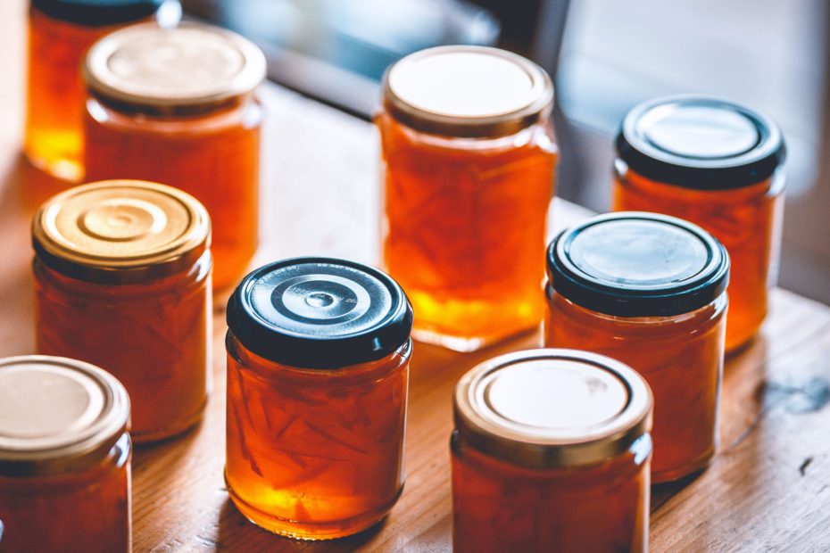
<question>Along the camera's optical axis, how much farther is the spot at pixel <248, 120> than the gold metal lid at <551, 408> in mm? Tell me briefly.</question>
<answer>202 mm, approximately.</answer>
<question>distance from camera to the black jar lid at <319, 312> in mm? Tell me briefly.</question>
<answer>707 mm, roughly.</answer>
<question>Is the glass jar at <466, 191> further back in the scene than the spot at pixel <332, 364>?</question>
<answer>Yes</answer>
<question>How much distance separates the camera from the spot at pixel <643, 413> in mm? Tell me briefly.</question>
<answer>Close to 661 mm.</answer>
